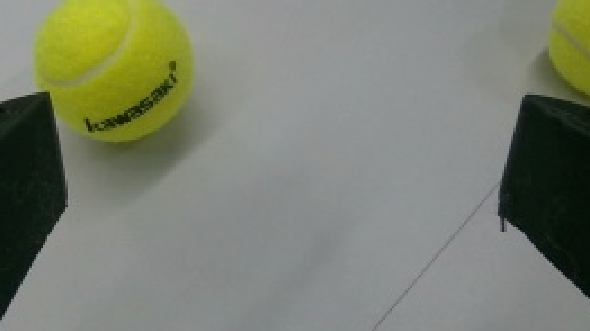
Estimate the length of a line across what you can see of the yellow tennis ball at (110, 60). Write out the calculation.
True size: about 6.2 cm
Edge pixels: (56, 6), (169, 119)
Apparent size = sqrt((169 - 56)^2 + (119 - 6)^2) = 160 px
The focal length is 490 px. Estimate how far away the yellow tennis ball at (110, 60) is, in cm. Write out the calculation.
Distance from the camera = focal length * true size / apparent size = 490 * 6.2 / 160 = 19.0 cm
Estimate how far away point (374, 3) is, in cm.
28.1
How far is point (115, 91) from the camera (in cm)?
18.5
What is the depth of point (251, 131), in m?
0.234
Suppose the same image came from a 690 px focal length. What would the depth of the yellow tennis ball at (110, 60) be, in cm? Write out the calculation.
Distance from the camera = focal length * true size / apparent size = 690 * 6.2 / 160 = 26.7 cm
